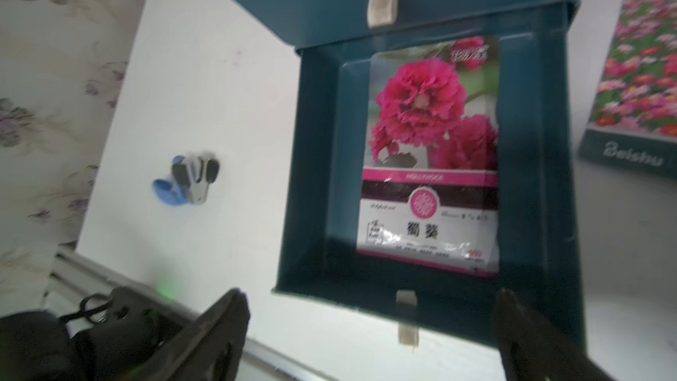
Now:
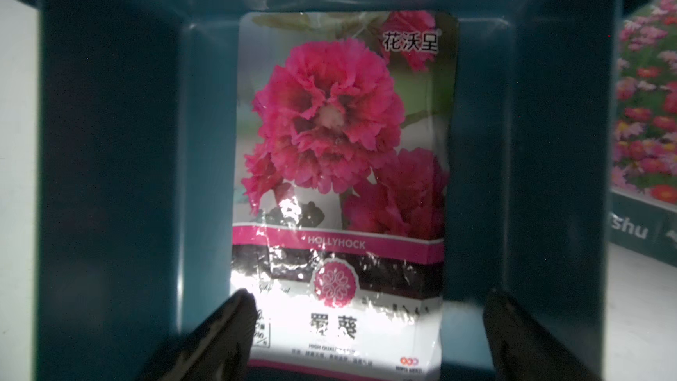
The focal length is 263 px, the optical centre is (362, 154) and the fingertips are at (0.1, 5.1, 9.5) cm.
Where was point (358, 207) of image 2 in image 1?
[438, 153]
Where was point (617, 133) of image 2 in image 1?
[628, 94]
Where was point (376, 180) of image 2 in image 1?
[449, 137]
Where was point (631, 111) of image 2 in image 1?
[638, 78]
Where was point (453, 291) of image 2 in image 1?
[506, 208]
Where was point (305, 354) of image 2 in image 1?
[404, 249]
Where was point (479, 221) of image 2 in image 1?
[522, 159]
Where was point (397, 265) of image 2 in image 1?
[464, 189]
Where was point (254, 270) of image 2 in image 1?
[374, 196]
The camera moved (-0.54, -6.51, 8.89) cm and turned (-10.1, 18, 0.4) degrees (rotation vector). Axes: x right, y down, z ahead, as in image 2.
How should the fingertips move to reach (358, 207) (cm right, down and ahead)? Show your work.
Match in image 1: (438, 153)
Lens distortion: small
Without the rotation = (438, 153) rotated by (10.1, -18, -0.4) degrees = (354, 106)
Shift in y = 106 - 207 = -101 px
Pixels from centre = 106 - 154 = -48 px
Depth = (focal length × move down - pixels from centre × move ahead) / shift = (263 × (-6.51) - (-48) × 8.89) / (-101) = (-1712.13 - (-426.72)) / (-101) = -1285.41 / (-101) = 12.7 cm
Right of the camera ≈ -0.2 cm
Down from the camera ≈ 2.3 cm
Offset = (right, down, depth) - fingertips = (-0.2, 2.3, 12.7) - (0.1, 5.1, 9.5) = (-0.3, -2.8, 3.2) cm
Would the fingertips close on that exact spot? no
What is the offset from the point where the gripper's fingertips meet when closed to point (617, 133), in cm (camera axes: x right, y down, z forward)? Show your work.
Match in image 1: (628, 94)
Lens distortion: small
Without the rotation = (628, 94) rotated by (10.1, -18, -0.4) degrees = (506, 60)
Shift in x = 506 - 617 = -111 px
Pixels from centre = 506 - 362 = 144 px
Depth = (focal length × move right - pixels from centre × move ahead) / shift = (263 × (-0.54) - 144 × 8.89) / (-111) = (-142.02 - 1280.16) / (-111) = -1422.18 / (-111) = 12.8 cm
Right of the camera = (x - centre x) × depth / focal length = (617 - 362) × 12.8 / 263 = 12.4 cm
Down from the camera = (y - centre y) × depth / focal length = (133 - 154) × 12.8 / 263 = -1.0 cm
Offset = (right, down, depth) - fingertips = (12.4, -1.0, 12.8) - (0.1, 5.1, 9.5) = (12.3, -6.1, 3.3) cm
Would the fingertips close on that exact spot? no
